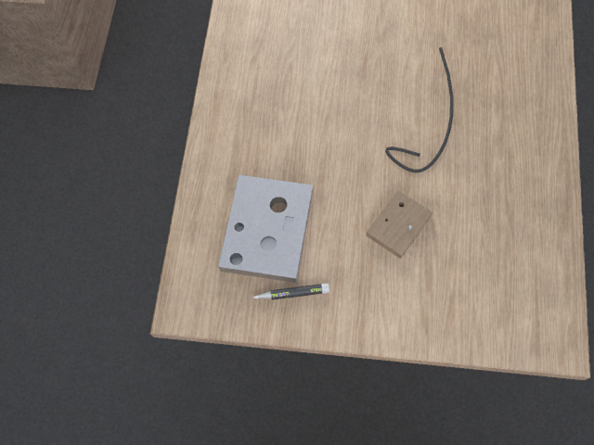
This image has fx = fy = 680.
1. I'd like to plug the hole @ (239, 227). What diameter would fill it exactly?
About 17mm.
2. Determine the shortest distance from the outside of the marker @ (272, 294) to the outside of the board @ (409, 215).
About 107mm.
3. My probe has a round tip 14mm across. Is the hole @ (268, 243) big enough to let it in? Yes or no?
Yes.
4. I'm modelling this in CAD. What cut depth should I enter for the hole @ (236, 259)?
About 21mm.
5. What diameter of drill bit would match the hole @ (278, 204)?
About 30mm.
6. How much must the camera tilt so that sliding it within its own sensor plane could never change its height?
About 22°.
